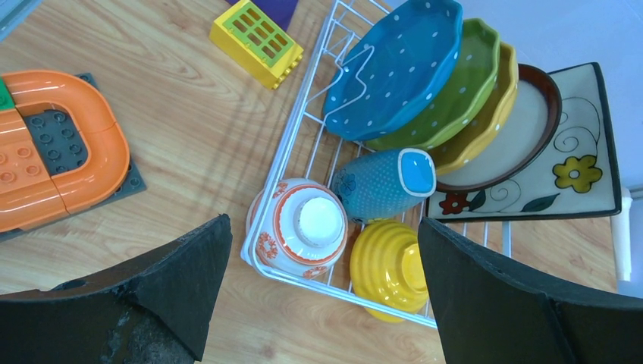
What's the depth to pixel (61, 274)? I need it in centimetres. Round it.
Looks like 28 cm.
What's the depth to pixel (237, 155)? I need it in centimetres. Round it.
Looks like 38 cm.
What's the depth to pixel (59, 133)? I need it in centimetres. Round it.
Looks like 29 cm.
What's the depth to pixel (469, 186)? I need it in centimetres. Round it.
Looks like 40 cm.
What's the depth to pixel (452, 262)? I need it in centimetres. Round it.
Looks like 11 cm.
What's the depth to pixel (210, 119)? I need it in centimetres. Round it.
Looks like 38 cm.
